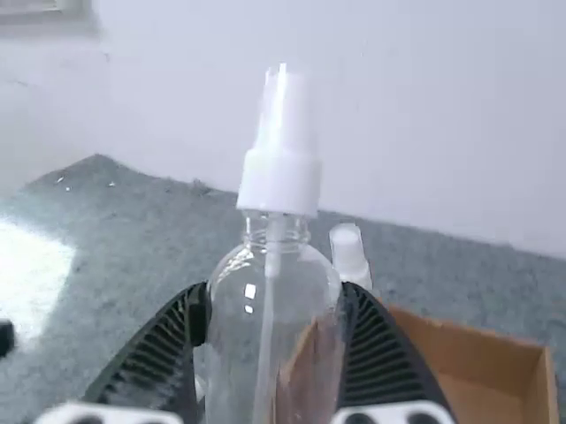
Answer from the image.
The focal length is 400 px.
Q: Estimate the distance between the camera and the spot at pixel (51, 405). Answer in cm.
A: ~34 centimeters.
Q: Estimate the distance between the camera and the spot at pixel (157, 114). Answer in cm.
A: ~72 centimeters.
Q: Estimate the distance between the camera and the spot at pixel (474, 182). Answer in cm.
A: ~54 centimeters.
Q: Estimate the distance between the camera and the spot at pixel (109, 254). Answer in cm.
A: ~53 centimeters.
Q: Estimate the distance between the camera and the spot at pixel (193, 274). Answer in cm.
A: ~50 centimeters.
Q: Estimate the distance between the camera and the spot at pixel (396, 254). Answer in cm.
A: ~54 centimeters.
